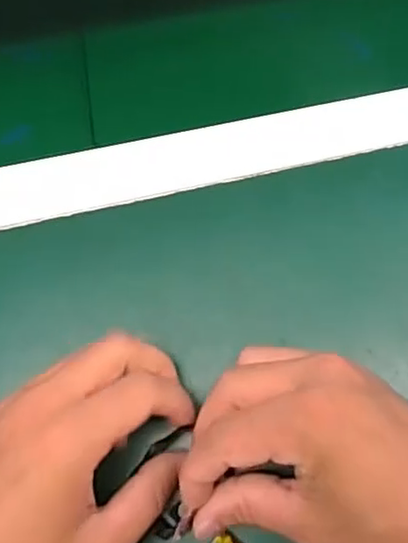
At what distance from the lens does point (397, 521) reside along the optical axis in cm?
25.6

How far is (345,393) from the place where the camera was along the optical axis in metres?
0.261

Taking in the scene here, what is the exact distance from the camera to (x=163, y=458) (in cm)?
31.6

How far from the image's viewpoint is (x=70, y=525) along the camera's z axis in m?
0.273

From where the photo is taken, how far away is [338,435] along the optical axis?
25.2 cm

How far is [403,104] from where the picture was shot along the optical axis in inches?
14.51

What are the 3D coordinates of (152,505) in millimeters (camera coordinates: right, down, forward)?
(-20, 98, 304)

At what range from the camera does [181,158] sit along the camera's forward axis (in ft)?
1.226

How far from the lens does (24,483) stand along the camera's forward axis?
0.269 metres

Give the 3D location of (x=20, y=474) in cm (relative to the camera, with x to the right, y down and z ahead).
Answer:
(-6.9, 7.4, 27.1)

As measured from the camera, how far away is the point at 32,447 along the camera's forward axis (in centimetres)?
27.4

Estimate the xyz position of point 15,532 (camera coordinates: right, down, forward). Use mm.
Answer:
(-68, 91, 265)
